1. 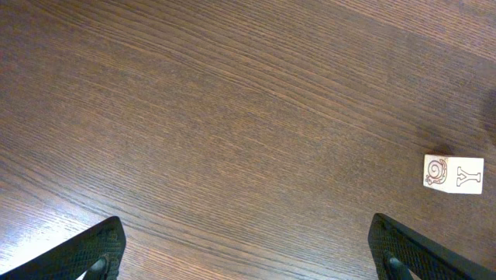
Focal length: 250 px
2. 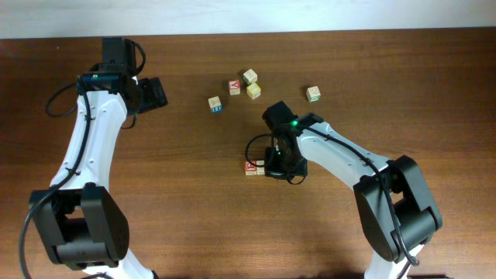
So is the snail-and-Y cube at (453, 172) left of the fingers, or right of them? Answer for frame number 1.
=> right
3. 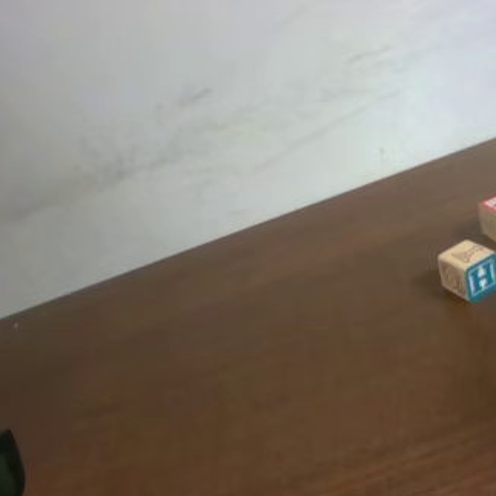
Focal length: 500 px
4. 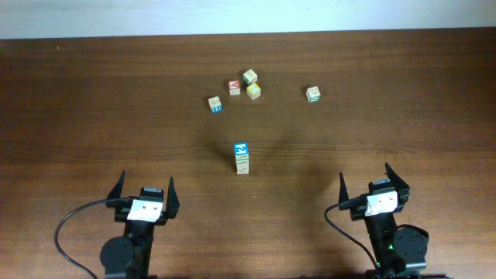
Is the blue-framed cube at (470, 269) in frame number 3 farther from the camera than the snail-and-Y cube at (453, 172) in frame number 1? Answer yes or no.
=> yes
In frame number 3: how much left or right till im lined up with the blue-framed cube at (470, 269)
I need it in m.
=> right 0.145
